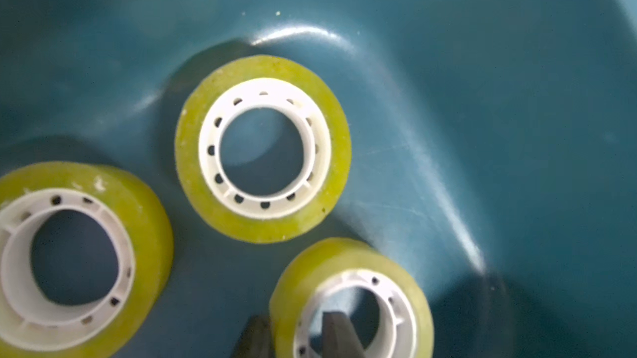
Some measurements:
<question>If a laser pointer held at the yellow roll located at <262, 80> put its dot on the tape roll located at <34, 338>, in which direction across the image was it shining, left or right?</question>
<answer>Left</answer>
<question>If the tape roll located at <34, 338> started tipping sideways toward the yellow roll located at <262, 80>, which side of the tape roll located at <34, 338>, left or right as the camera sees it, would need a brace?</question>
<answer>Right</answer>
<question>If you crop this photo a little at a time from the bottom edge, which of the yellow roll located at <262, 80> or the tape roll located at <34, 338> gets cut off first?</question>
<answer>The tape roll</answer>
